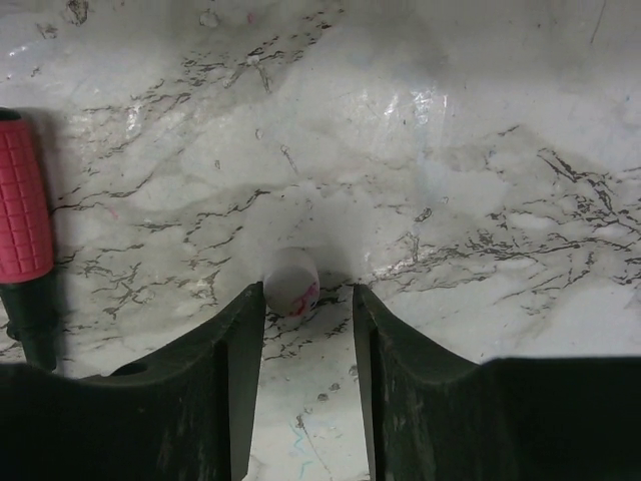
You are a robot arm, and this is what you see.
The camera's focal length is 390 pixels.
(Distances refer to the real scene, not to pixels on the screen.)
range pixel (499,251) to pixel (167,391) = 14.2 centimetres
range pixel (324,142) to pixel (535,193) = 8.7 centimetres
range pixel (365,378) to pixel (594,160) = 12.8 centimetres
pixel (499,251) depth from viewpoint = 16.1 centimetres
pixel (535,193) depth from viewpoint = 15.5 centimetres
